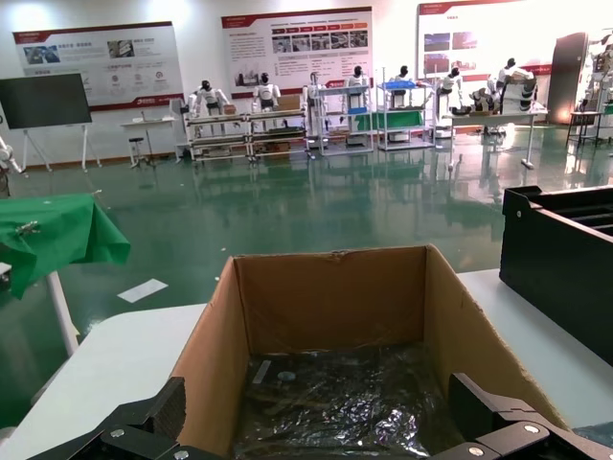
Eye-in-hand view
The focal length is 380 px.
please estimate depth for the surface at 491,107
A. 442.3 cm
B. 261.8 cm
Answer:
A. 442.3 cm
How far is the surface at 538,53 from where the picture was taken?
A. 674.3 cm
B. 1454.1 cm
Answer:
A. 674.3 cm
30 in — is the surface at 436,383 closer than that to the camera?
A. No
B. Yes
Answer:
B. Yes
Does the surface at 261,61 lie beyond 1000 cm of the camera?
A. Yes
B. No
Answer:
B. No
